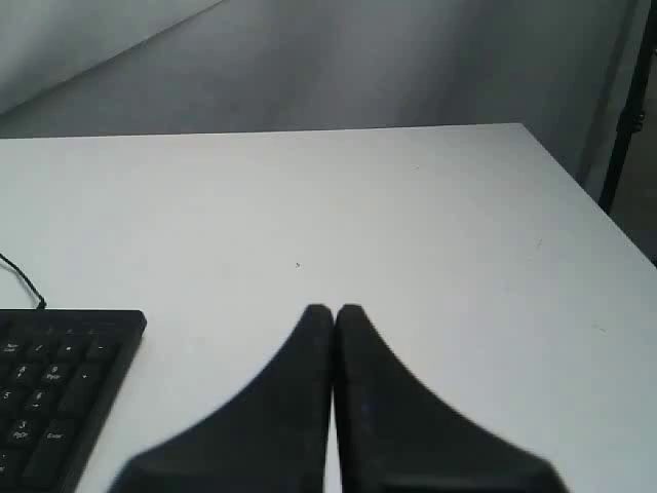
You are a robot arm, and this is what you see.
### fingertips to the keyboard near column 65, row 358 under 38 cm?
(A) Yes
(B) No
A

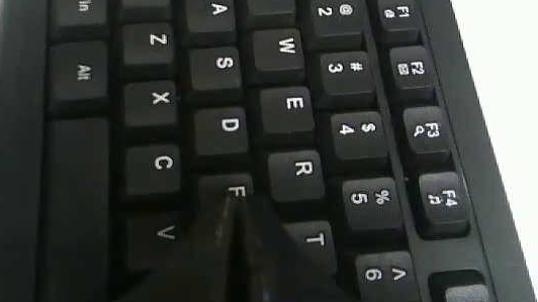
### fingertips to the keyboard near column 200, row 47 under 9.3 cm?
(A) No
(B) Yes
B

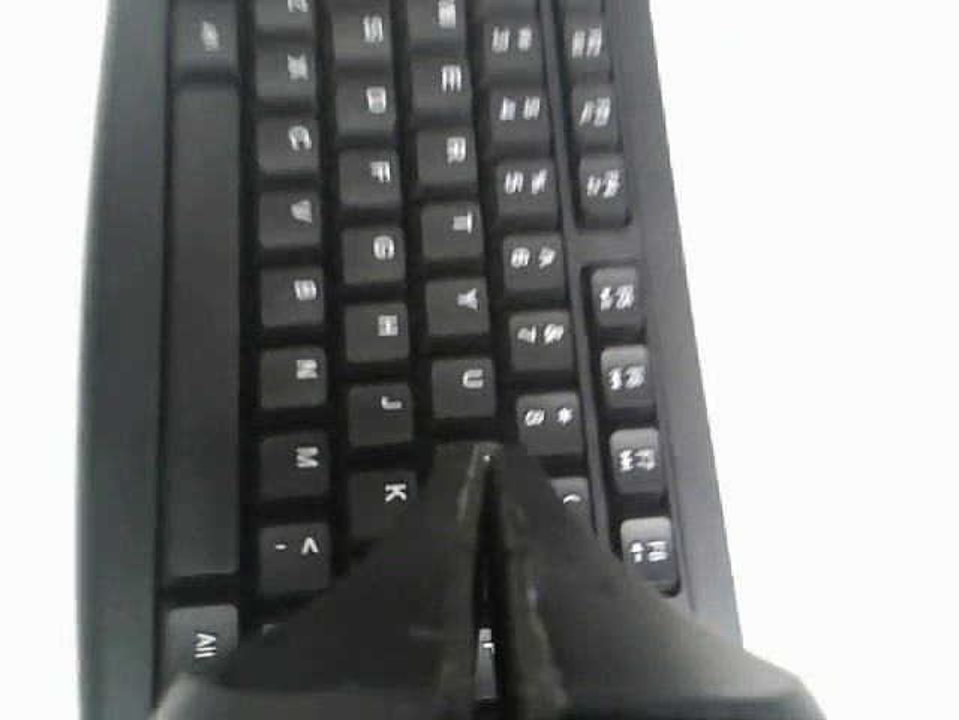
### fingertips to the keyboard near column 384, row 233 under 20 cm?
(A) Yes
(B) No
A

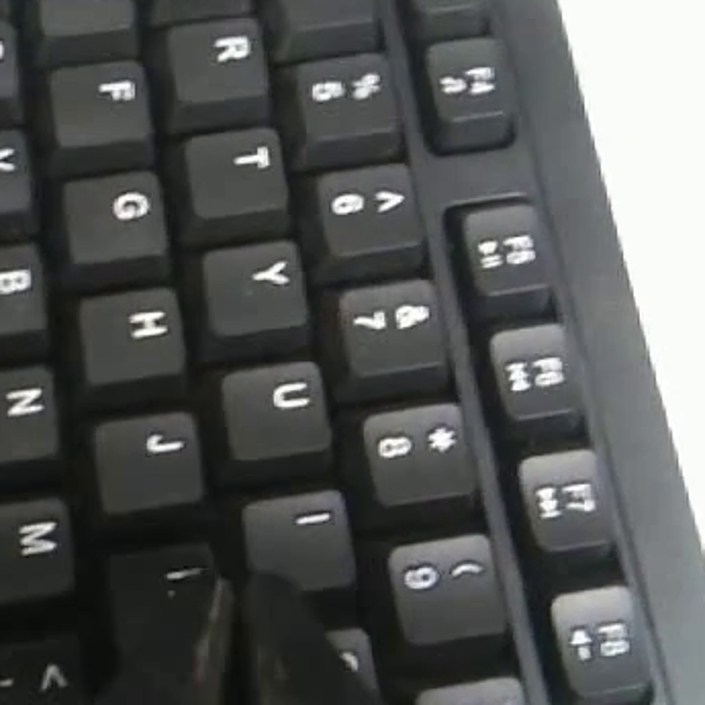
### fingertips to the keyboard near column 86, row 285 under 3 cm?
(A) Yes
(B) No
B

